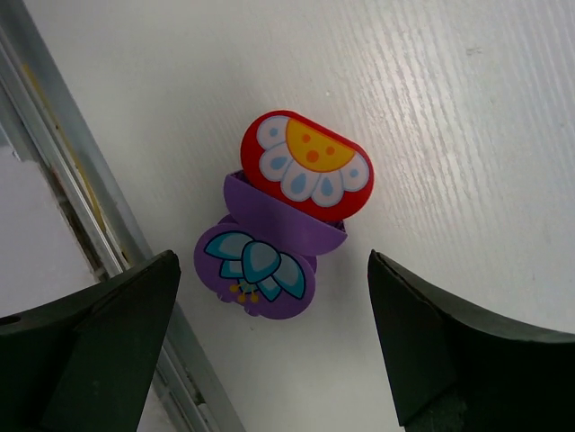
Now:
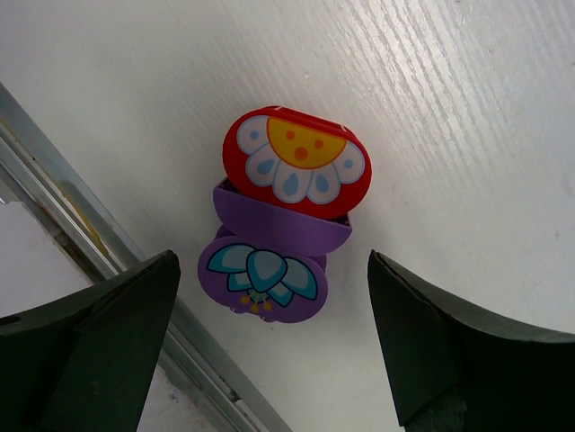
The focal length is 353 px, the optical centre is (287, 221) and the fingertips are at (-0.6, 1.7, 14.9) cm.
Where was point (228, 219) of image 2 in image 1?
[234, 206]
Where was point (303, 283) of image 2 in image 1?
[292, 280]
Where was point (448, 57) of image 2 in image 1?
[455, 100]
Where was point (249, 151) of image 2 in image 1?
[266, 146]
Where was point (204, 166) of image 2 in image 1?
[218, 159]
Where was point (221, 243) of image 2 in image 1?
[222, 228]
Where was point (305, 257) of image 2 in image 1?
[298, 255]
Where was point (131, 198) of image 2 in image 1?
[143, 179]
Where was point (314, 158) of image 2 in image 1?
[323, 163]
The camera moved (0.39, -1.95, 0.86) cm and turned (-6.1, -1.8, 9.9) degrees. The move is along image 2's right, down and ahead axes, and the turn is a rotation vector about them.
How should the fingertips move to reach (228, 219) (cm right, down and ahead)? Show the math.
Match in image 1: (234, 206)
Lens distortion: small
With the camera's turn undone = (234, 206) rotated by (6.1, 1.8, -9.9) degrees = (240, 177)
Shift in y = 177 - 219 = -42 px
Pixels from centre = 177 - 221 = -44 px
Depth = (focal length × move down - pixels from centre × move ahead) / shift = (353 × (-1.95) - (-44) × 0.86) / (-42) = (-688.35 - (-37.84)) / (-42) = -650.51 / (-42) = 15.5 cm
Right of the camera = (x - centre x) × depth / focal length = (228 - 287) × 15.5 / 353 = -2.6 cm
Down from the camera = (y - centre y) × depth / focal length = (219 - 221) × 15.5 / 353 = -0.1 cm
From the fingertips = (right, down, depth) - fingertips = (-2.6, -0.1, 15.5) - (-0.6, 1.7, 14.9) = (-2.0, -1.8, 0.6) cm
Between the fingers? no
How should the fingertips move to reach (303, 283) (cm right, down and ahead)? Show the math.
Match in image 1: (292, 280)
Lens distortion: small
With the camera's turn undone = (292, 280) rotated by (6.1, 1.8, -9.9) degrees = (310, 239)
Shift in y = 239 - 283 = -44 px
Pixels from centre = 239 - 221 = 18 px
Depth = (focal length × move down - pixels from centre × move ahead) / shift = (353 × (-1.95) - 18 × 0.86) / (-44) = (-688.35 - 15.48) / (-44) = -703.83 / (-44) = 16.0 cm
Right of the camera = (x - centre x) × depth / focal length = (303 - 287) × 16.0 / 353 = 0.7 cm
Down from the camera = (y - centre y) × depth / focal length = (283 - 221) × 16.0 / 353 = 2.8 cm
From the fingertips = (right, down, depth) - fingertips = (0.7, 2.8, 16.0) - (-0.6, 1.7, 14.9) = (1.3, 1.1, 1.1) cm
Between the fingers? maybe
